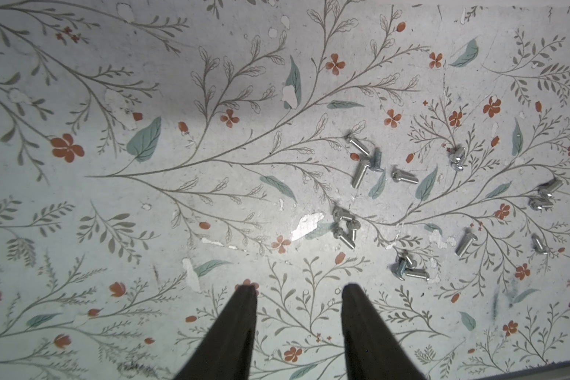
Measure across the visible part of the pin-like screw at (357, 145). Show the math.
Actual size ≈ 2.4 cm
Opposite edges: (346, 136), (369, 154)
Size in the image = √((369 − 346)² + (154 − 136)²) = 29 px
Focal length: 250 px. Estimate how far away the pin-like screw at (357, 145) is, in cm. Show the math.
Distance = focal length × actual size / size in the image = 250 × 2.4 / 29 = 20.7 cm
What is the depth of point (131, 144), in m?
0.172
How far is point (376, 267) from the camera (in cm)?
22.0
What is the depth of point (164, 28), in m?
0.163
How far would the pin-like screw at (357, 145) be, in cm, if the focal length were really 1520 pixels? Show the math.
Distance = focal length × actual size / size in the image = 1520 × 2.4 / 29 = 125.8 cm
